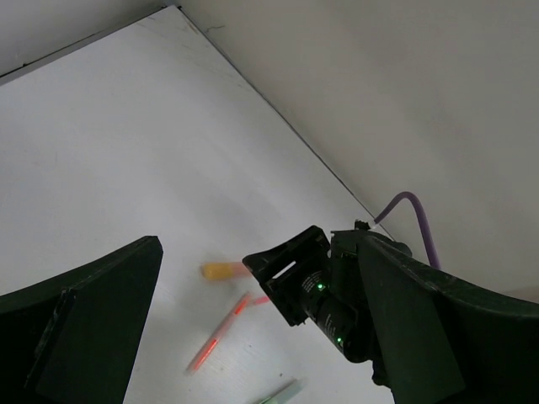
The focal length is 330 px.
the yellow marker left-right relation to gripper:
left
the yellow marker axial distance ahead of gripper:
148 mm
